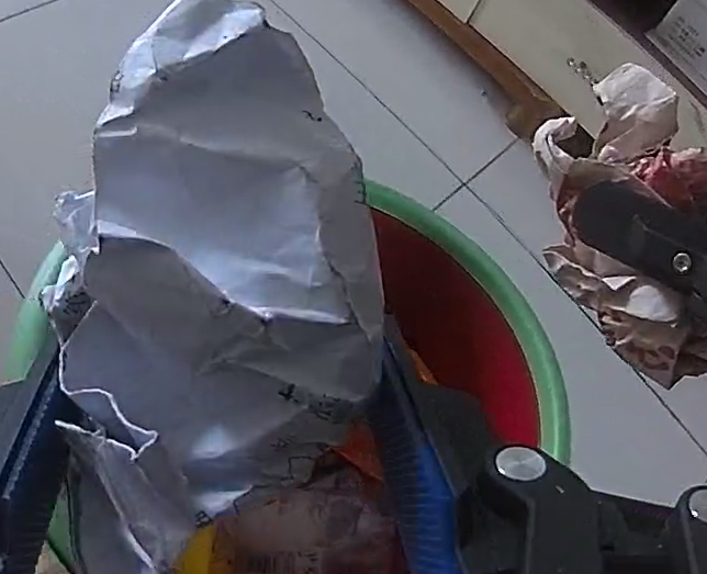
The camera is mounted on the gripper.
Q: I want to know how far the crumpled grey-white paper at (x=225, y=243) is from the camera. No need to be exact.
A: approx. 4 inches
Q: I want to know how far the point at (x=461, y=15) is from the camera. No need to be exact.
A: approx. 40 inches
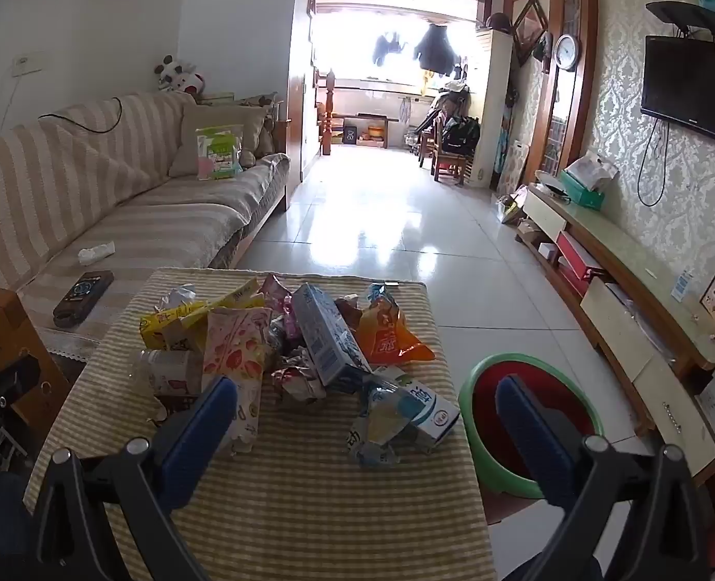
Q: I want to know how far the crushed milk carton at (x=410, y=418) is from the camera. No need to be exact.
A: approx. 12 inches
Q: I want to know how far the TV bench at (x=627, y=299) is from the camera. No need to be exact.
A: approx. 37 inches
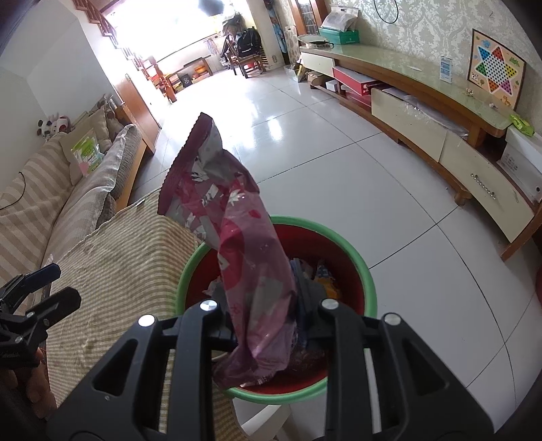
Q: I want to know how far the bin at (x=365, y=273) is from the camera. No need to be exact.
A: approx. 8 inches
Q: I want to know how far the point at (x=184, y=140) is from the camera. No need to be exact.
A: approx. 65 inches
